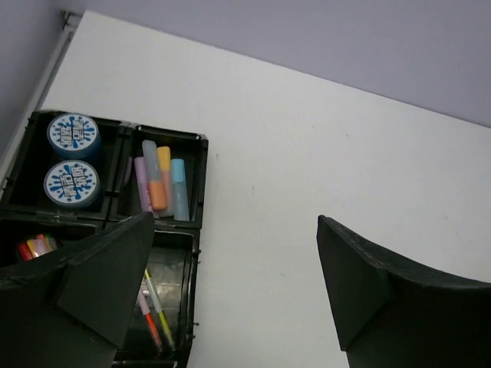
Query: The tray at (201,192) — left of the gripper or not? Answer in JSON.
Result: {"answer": true}
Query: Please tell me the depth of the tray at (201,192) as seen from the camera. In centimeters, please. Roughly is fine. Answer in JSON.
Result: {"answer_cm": 43}
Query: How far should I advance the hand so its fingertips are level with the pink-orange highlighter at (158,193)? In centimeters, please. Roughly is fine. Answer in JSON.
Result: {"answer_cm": 19}
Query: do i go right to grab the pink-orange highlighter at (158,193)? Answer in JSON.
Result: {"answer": false}
